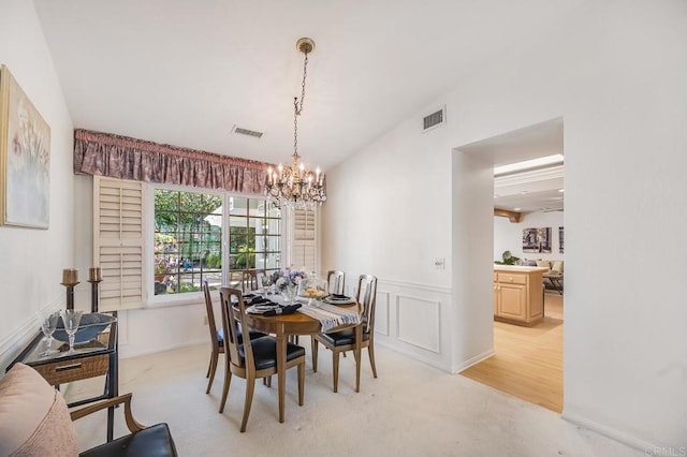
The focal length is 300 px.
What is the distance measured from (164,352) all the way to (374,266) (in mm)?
2856

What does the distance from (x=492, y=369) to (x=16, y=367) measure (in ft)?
12.3

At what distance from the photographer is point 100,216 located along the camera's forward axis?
3389mm

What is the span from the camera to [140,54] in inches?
96.7

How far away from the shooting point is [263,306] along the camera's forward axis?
8.91 feet

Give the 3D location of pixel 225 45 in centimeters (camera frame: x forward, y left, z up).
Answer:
(247, 96, 150)

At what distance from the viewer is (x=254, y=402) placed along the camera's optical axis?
262 cm

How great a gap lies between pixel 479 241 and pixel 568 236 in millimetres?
1176

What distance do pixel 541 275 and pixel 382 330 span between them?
3119mm

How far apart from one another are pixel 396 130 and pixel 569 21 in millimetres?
1902

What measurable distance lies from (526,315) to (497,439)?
3.27 m

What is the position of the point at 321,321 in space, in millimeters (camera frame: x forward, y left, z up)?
(2439, 178, -749)

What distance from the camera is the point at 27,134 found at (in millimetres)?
1816

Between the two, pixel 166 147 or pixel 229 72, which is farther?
pixel 166 147

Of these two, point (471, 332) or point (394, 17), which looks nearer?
point (394, 17)

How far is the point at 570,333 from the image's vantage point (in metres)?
2.40

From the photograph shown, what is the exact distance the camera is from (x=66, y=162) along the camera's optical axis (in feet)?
9.77

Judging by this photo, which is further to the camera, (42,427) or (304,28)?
(304,28)

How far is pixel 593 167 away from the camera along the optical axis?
90.9 inches

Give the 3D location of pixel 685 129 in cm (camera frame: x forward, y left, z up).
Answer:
(193, -219, 64)

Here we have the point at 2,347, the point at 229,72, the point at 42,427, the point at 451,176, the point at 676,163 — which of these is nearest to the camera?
the point at 42,427

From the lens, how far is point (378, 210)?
419 centimetres

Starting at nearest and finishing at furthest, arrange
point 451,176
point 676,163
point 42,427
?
point 42,427, point 676,163, point 451,176
